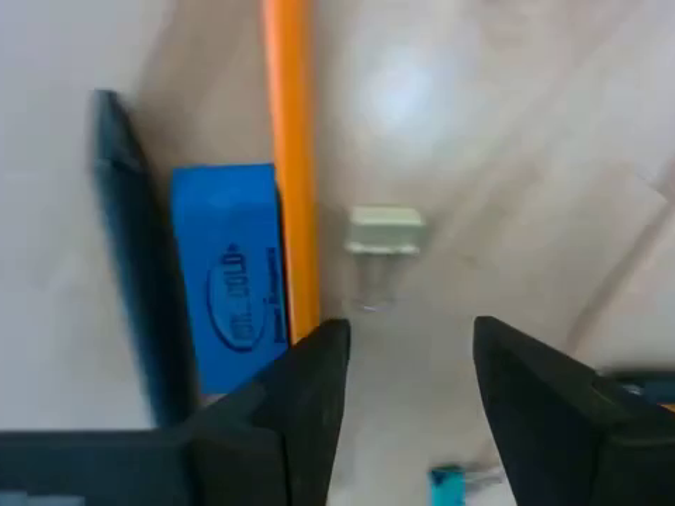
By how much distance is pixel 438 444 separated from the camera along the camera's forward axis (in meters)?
0.122

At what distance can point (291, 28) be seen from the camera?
0.263 ft

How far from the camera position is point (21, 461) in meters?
0.037

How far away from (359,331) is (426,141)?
0.046 m

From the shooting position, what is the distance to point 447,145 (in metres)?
0.094

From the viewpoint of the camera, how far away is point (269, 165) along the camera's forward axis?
0.091 metres

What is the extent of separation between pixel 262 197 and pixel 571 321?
0.271ft

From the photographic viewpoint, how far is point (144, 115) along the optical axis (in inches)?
3.43

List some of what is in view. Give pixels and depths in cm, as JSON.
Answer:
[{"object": "orange pencil", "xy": [288, 155], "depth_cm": 8.7}, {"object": "dark pen", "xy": [125, 241], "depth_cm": 8.8}]

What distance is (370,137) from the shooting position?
0.092 m

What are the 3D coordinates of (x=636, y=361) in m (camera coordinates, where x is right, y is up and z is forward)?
(0.082, -0.030, 0.119)

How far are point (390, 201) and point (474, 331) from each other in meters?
0.036

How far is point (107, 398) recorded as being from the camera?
108 millimetres

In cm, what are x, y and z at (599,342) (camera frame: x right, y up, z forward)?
(6.9, -2.4, 11.5)

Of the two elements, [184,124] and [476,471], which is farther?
[476,471]

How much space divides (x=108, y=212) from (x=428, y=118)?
64 mm

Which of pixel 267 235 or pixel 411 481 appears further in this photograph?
pixel 411 481

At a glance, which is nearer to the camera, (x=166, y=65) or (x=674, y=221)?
(x=166, y=65)
